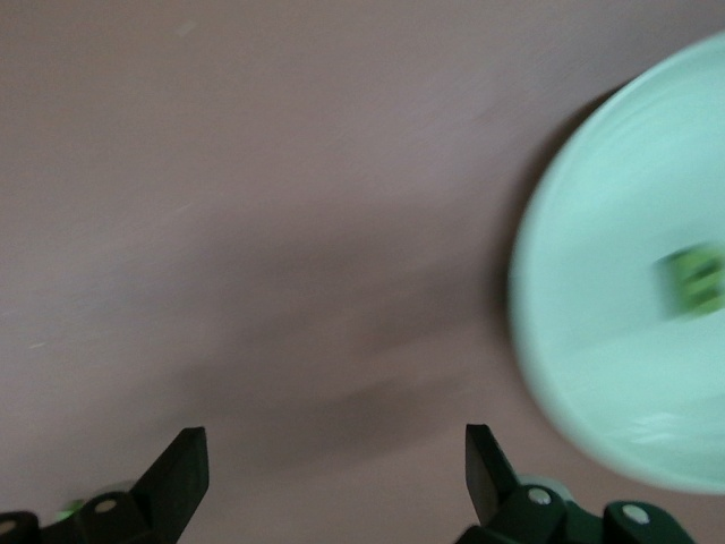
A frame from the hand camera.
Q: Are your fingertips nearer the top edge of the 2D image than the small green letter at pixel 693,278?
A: no
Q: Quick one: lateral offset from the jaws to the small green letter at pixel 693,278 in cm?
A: 16.0cm to the right
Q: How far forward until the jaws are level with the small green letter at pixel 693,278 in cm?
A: around 3.8cm
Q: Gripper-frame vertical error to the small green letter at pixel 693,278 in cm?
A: 5.4cm up
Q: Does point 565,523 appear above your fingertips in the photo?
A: no
